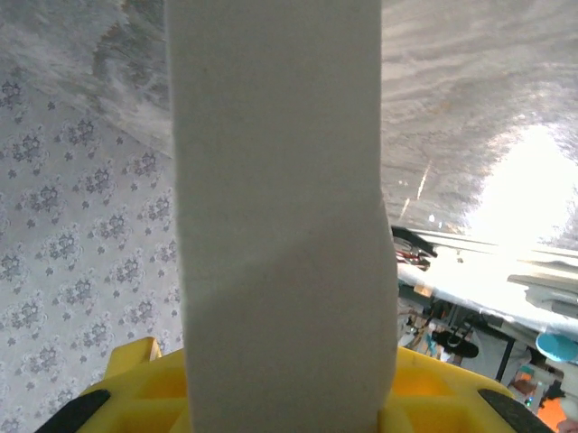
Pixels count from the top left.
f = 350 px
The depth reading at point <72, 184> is 24.1 in.
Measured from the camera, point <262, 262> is 2.2 in away.
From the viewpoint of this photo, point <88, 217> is 24.6 in away.
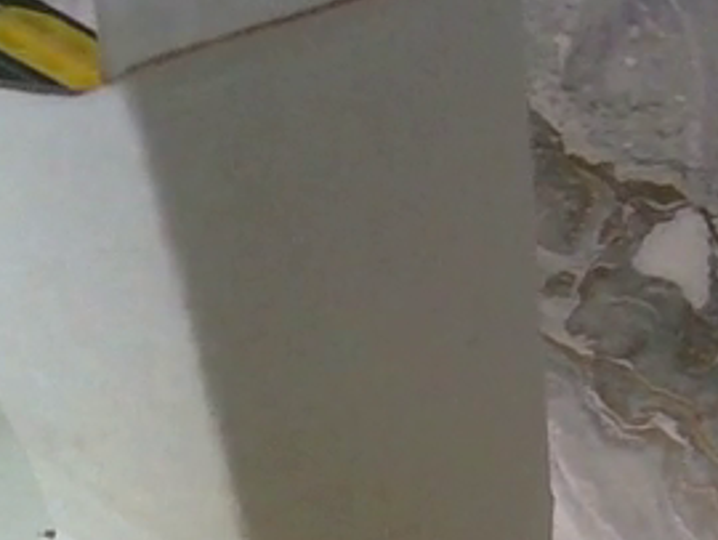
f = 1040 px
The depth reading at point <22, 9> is 10.8 in.
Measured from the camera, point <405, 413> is 2.9 in away.
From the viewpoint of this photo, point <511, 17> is 2.8 in away.
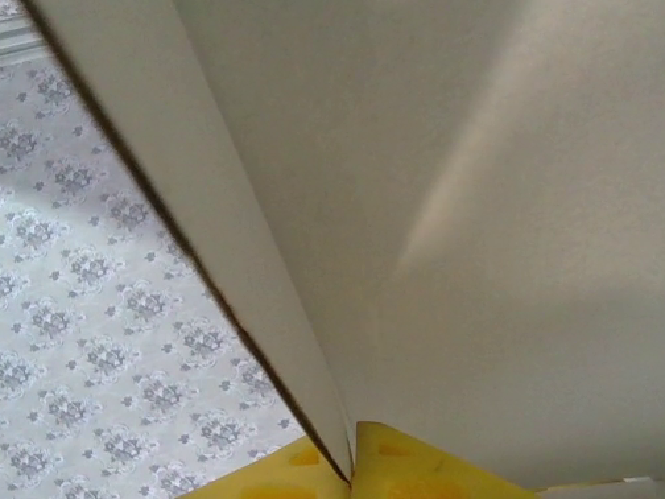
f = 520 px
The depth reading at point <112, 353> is 25.5 in.
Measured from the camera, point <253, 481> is 2.9 in away.
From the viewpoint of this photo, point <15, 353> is 25.6 in away.
